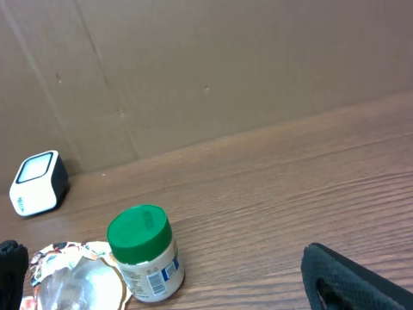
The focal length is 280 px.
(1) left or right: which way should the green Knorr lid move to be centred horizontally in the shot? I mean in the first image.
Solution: Right
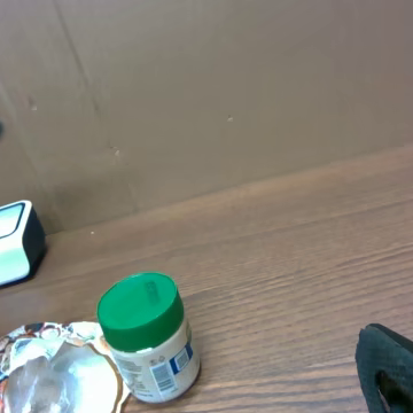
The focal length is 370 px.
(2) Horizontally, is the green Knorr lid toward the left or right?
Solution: Left
